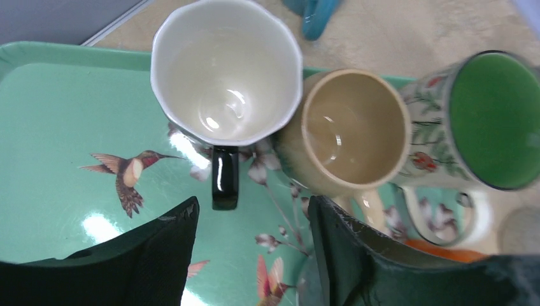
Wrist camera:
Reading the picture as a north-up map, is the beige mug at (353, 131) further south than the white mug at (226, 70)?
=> Yes
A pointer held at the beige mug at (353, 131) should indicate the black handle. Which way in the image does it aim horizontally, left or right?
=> Left
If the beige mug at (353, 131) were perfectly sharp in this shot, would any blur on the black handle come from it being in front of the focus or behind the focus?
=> In front of the focus
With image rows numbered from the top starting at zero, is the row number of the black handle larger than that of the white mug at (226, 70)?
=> Yes
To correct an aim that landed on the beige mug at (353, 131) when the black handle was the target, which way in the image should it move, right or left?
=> Left
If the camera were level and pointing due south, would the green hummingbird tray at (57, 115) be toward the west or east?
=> East
